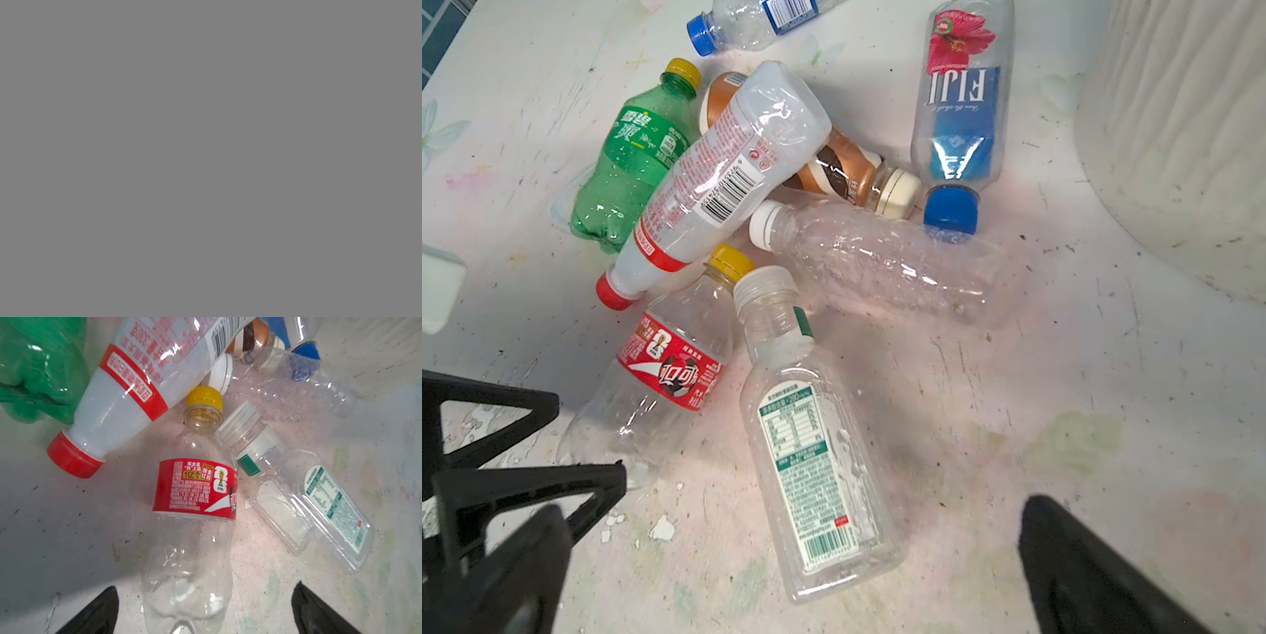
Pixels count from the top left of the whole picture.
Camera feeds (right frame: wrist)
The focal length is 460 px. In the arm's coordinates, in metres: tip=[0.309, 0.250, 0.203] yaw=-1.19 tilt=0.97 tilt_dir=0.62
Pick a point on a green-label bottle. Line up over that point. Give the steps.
Green-label bottle: at (814, 448)
Going straight down, the gripper lands at: (878, 515)
Gap right in the picture ≈ -0.029 m
Gap up in the picture ≈ 0.027 m
Picture right, in the arm's axes = (cos(yaw), sin(yaw)) = (cos(-1.19), sin(-1.19)) = (0.372, -0.928)
Picture up, in the arm's axes = (-sin(yaw), cos(yaw)) = (0.928, 0.372)
Move = gap right × picture right + gap up × picture up = -0.029 × (0.372, -0.928) + 0.027 × (0.928, 0.372) = (0.014, 0.037) m
Target = tip + move = (0.309, 0.250) + (0.014, 0.037) = (0.323, 0.287) m
Length of the move = √(0.014² + 0.037²) = 0.040 m
Already lined up (within 0.02 m)? 0.040 ≥ 0.02, so no
